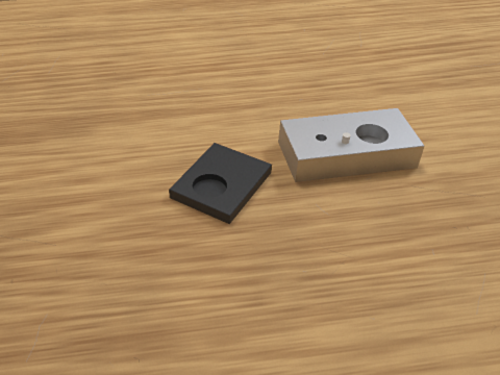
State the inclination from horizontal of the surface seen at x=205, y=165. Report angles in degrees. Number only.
0
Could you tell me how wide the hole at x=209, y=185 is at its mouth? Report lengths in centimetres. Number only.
3.1
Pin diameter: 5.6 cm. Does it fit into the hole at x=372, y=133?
No.
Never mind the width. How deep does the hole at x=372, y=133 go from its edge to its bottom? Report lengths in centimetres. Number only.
1.4
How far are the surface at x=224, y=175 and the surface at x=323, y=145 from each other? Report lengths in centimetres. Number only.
9.4
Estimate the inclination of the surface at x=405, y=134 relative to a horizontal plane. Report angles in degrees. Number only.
0
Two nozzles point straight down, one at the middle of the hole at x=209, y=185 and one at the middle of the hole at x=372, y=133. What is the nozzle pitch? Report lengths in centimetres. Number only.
16.0
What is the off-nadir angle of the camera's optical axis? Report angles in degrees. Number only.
47
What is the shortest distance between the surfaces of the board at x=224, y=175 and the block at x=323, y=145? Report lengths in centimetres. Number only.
1.8
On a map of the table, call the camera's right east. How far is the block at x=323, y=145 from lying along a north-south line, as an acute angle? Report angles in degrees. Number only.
74
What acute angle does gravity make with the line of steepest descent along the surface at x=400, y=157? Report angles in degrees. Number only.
0
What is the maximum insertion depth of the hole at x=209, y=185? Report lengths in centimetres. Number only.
0.7
